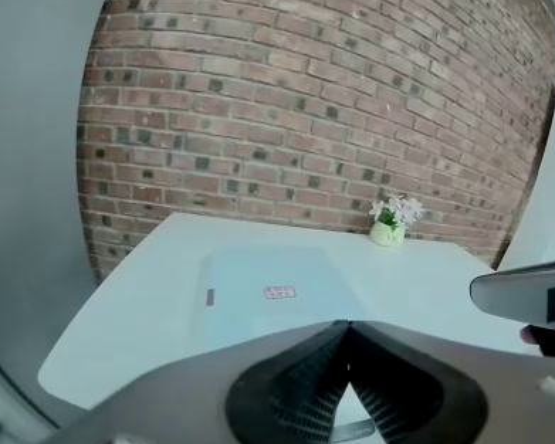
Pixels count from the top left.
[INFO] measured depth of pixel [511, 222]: 832 mm.
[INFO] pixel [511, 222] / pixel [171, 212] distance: 1812 mm.
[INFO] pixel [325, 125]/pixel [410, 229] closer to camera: Pixel [325, 125].
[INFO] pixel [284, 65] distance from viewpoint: 561 mm.
